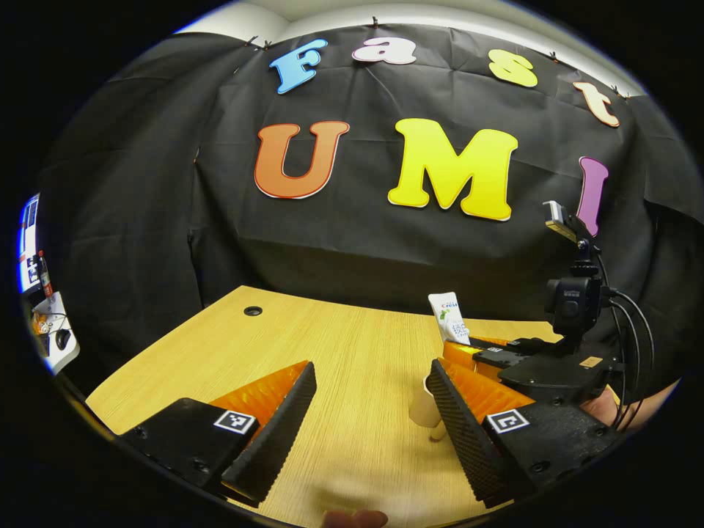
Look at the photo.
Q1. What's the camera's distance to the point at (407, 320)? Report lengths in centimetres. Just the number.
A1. 59

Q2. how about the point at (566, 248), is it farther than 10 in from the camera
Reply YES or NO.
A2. YES

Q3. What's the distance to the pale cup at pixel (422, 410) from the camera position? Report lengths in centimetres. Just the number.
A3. 25

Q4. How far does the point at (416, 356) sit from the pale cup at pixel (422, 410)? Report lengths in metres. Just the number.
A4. 0.19

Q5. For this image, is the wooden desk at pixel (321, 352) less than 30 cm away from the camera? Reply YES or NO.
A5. NO

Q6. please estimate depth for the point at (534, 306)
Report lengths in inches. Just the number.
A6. 22

